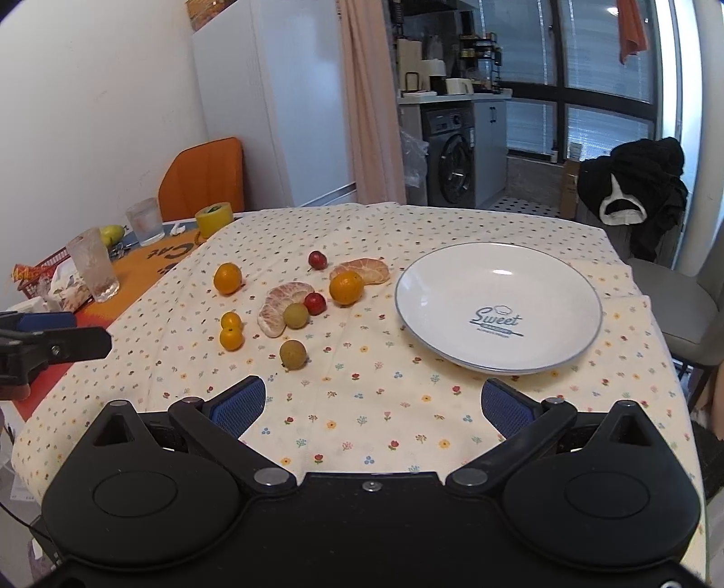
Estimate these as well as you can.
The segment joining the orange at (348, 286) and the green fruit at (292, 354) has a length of ten centimetres.
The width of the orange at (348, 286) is four centimetres.
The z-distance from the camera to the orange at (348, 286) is thirty-six centimetres.
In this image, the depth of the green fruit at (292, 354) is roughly thirty centimetres.
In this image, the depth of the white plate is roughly thirty-four centimetres.
